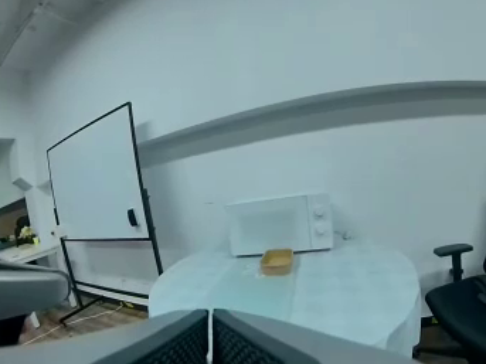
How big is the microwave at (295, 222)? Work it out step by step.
Real span: about 45.1 cm
Edge pixels: (229, 230), (332, 219)
Apparent span = sqrt((332 - 229)^2 + (230 - 219)^2) = 104 px
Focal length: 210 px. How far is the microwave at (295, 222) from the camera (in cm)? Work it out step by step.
Distance = focal length * real span / apparent span = 210 * 45.1 / 104 = 91.1 cm
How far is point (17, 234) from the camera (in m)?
2.304
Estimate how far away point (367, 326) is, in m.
0.390
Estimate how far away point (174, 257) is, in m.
1.646
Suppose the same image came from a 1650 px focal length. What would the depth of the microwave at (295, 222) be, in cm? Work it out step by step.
Distance = focal length * real span / apparent span = 1650 * 45.1 / 104 = 715.5 cm
